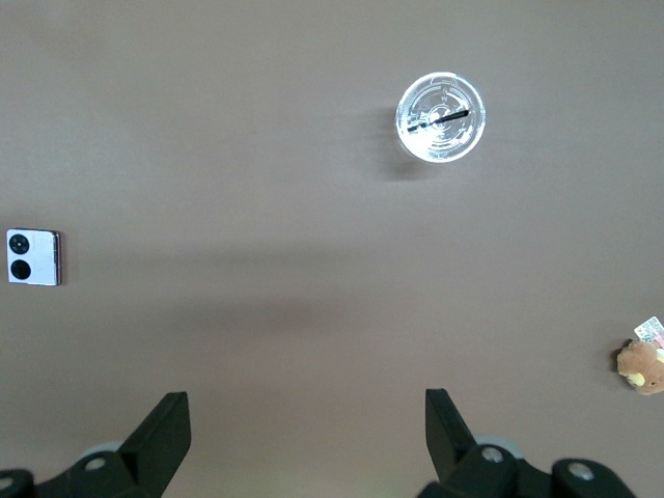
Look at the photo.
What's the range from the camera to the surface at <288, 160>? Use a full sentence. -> Relative to the camera, the surface at <288, 160> sits at a depth of 59.1 cm.
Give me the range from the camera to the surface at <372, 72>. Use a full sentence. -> The distance from the camera to the surface at <372, 72> is 56.9 cm.
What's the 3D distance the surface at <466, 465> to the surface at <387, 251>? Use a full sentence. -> The distance of the surface at <466, 465> from the surface at <387, 251> is about 50.6 cm.
